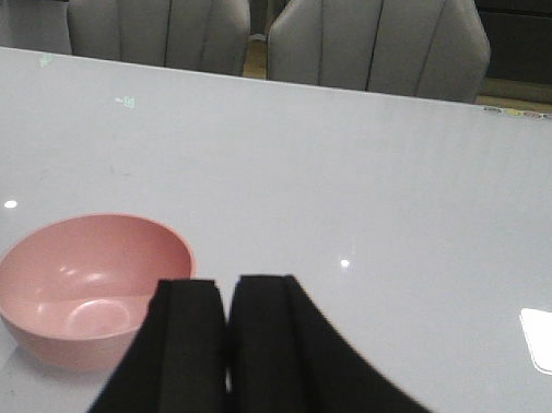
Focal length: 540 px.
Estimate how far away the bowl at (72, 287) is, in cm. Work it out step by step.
True size ~ 12.9 cm
Opposite edges: (26, 349), (139, 217)
Size in pixels = sqrt((139 - 26)**2 + (349 - 217)**2) = 174 px
Distance from the camera = focal length * true size / size in pixels = 540 * 12.9 / 174 = 40.0 cm
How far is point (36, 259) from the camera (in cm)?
39.4
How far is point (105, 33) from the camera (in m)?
1.400
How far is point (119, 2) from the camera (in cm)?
140.2
